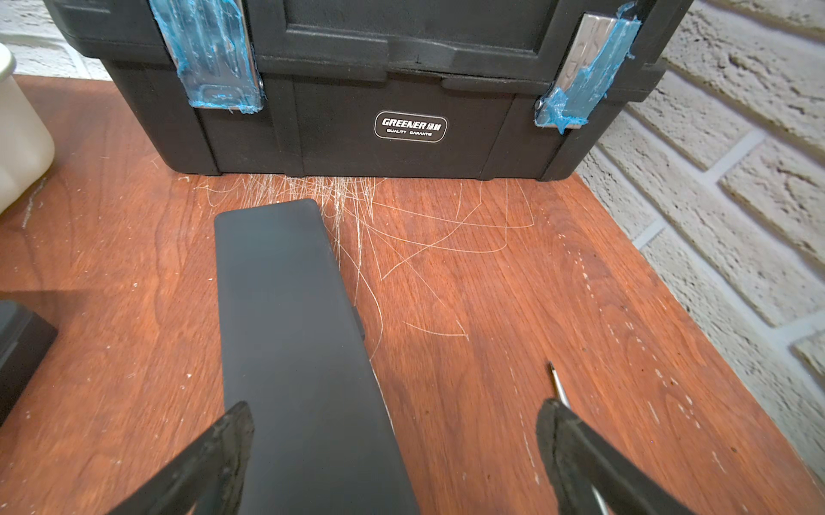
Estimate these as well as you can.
**How far must the arm move sideways so the gripper is aligned with the black case at (459, 61)?**
0.039 metres to the right

**How far forward of the tool tip is the black case at (459, 61), along the tool axis?**
0.161 metres

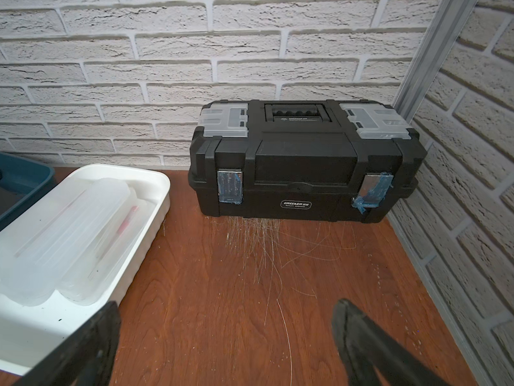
**How far must the arm move sideways so the gripper is aligned with the black toolbox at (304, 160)?**
0.124 metres to the right

**How far forward of the tool tip is the black toolbox, along the tool axis?**
0.280 metres

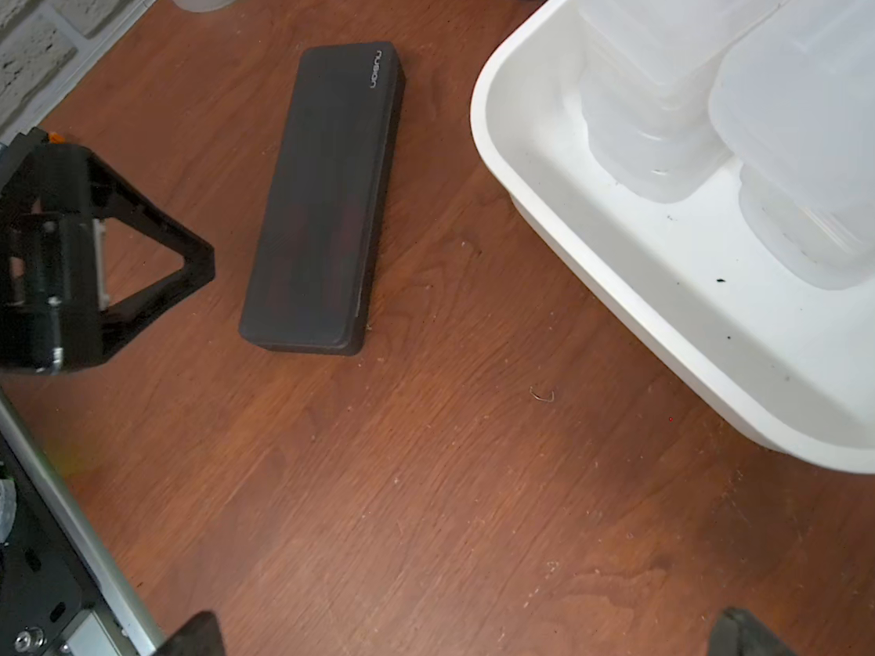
**How far must the arm move sideways so the gripper is aligned with the black case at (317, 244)?**
0.097 metres to the left

**How far forward of the tool tip is the black case, along the tool axis?**
0.252 metres

